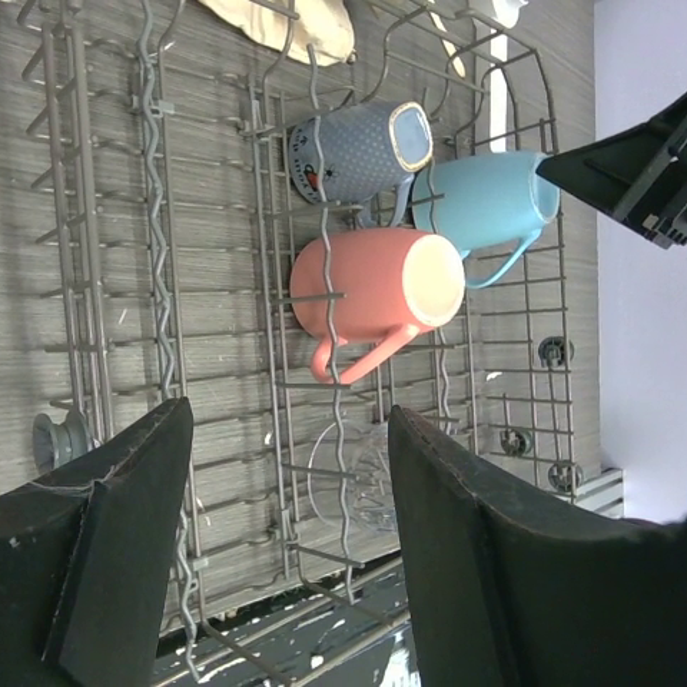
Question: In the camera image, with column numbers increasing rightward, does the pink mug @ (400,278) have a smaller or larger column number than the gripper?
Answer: Larger.

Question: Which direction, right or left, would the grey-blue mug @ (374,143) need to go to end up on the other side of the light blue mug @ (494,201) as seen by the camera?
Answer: Right.

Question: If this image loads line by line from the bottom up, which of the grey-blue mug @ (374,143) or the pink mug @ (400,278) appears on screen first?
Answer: The pink mug.

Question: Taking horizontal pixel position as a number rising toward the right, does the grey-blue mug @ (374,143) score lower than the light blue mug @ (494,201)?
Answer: Yes.

